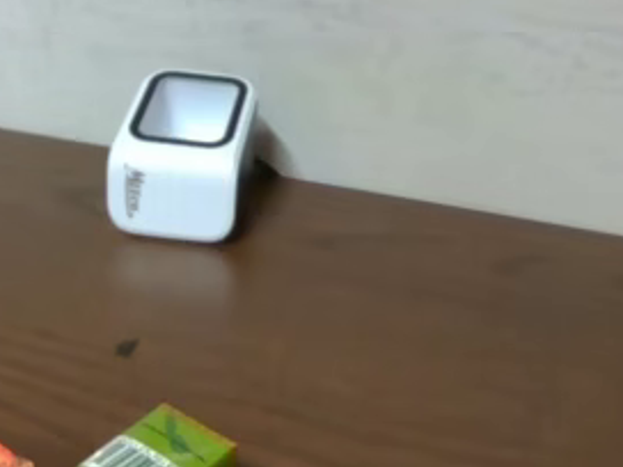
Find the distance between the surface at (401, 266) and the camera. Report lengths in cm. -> 50.8 cm
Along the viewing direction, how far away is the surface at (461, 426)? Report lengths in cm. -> 36.4 cm
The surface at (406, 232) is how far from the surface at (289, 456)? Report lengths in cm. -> 25.6 cm
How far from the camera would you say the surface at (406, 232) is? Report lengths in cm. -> 55.7 cm
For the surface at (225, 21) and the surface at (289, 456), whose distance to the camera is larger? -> the surface at (225, 21)
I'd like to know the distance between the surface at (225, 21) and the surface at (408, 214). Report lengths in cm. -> 20.2 cm
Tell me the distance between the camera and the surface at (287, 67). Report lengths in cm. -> 58.6 cm
